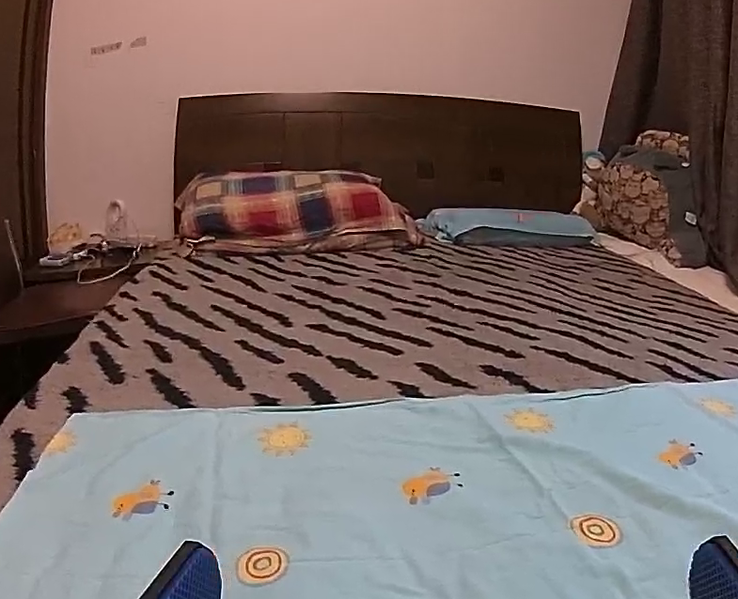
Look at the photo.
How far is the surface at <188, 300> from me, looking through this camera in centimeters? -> The camera is 122 cm from the surface at <188, 300>.
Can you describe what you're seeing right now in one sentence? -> A bed with a dark wooden headboard is covered by a black-striped spread, with pillows at the far end and a light blue patterned cloth across the near end.
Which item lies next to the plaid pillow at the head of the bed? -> A blue pillow lies to the right of the plaid one.
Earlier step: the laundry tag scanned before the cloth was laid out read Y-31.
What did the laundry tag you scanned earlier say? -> It said Y-31.
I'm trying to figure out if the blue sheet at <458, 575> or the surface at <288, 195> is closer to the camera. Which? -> The blue sheet at <458, 575> is the nearer one.
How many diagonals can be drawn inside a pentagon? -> A pentagon has five diagonals.
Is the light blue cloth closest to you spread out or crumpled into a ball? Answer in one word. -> Spread
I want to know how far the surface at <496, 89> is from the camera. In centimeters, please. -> Around 206 cm.
